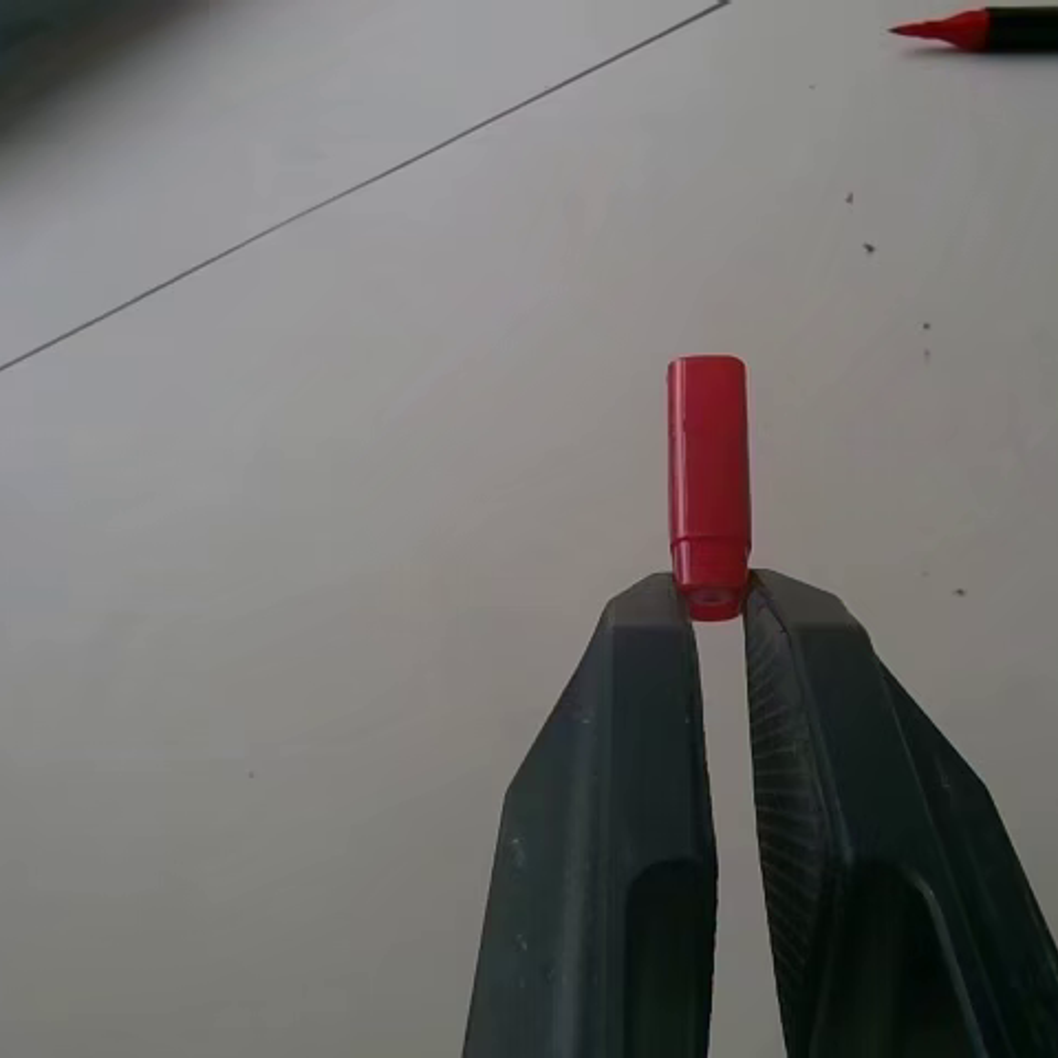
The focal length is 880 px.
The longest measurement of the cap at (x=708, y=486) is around 1.3 inches.
